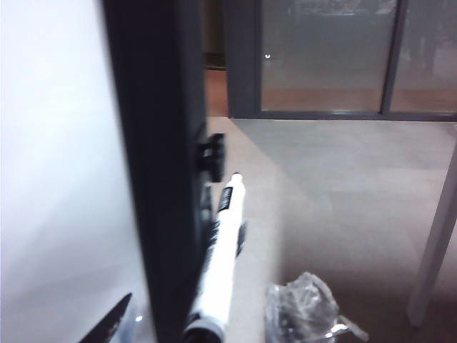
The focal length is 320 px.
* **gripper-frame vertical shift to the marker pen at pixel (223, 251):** 4 centimeters down
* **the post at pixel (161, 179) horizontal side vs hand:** Left
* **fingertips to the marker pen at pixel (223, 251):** 7 centimeters
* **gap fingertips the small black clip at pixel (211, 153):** 7 centimeters
